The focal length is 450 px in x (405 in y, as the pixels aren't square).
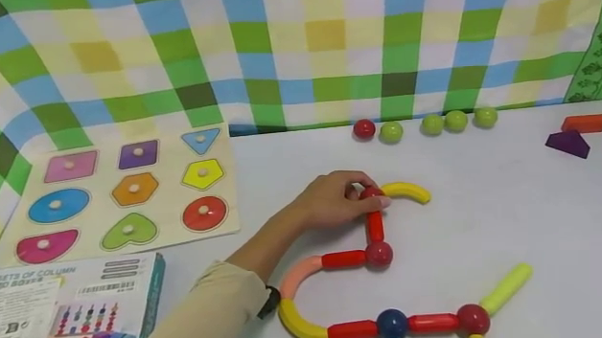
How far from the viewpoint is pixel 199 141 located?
0.730m

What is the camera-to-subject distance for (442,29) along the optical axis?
568 millimetres

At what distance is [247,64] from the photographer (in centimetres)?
63.9

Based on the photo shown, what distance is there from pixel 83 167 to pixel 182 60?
24.8 cm

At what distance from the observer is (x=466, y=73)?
25.33 inches

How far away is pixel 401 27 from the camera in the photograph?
0.569 m

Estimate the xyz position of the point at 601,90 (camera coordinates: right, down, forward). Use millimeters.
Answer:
(497, -141, 696)

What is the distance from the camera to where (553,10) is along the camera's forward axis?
557 mm

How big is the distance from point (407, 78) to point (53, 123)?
0.540m

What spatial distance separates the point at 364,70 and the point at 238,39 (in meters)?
0.184

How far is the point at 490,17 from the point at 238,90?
383 mm

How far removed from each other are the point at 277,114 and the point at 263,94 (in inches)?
1.99

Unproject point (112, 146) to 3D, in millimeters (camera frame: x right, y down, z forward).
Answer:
(-299, -42, 743)

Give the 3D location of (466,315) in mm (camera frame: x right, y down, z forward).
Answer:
(175, 170, 493)

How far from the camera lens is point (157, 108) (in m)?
0.706

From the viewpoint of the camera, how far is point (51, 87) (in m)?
0.658

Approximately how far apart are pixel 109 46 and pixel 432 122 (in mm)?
474

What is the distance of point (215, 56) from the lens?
0.630 metres
